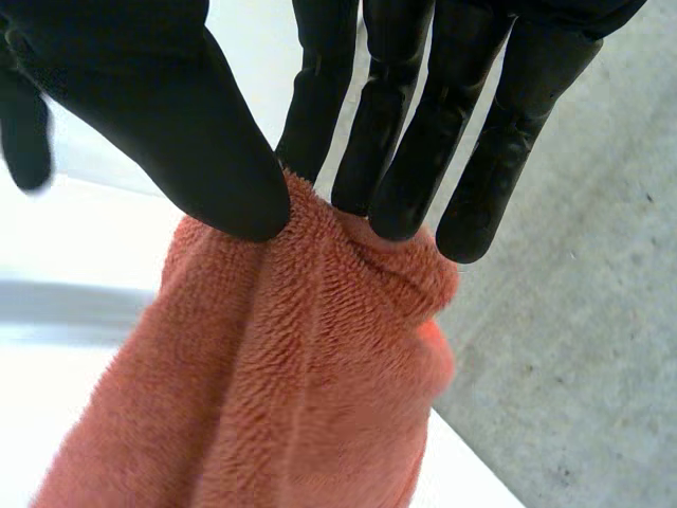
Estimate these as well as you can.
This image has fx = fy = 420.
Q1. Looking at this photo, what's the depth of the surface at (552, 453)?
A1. Approx. 558 mm.

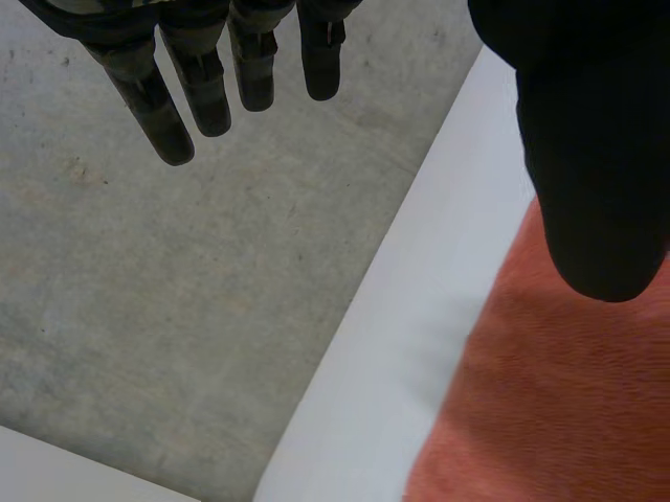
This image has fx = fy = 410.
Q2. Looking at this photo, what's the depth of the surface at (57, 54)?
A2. Approx. 523 mm.

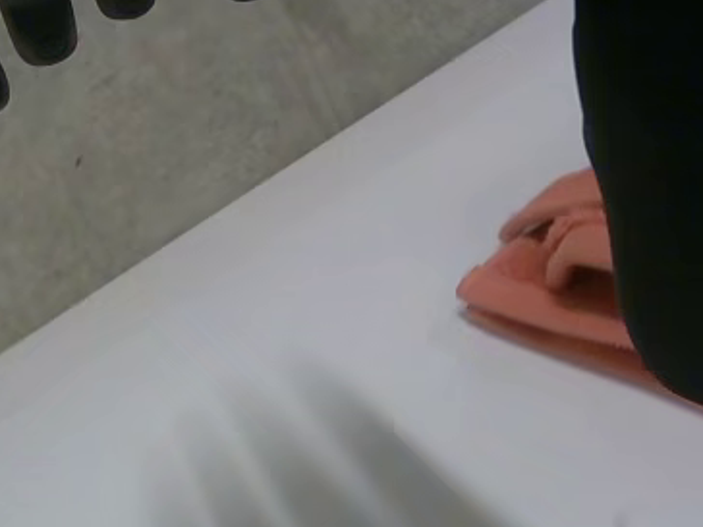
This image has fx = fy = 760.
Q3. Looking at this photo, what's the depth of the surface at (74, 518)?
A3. Approx. 365 mm.

